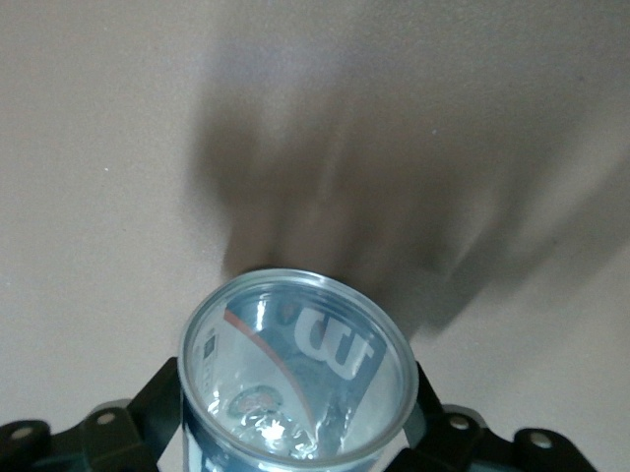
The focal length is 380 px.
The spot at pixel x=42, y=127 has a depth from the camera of 14 centimeters.
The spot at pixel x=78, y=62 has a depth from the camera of 12 centimeters.
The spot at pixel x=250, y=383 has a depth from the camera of 16 centimeters.
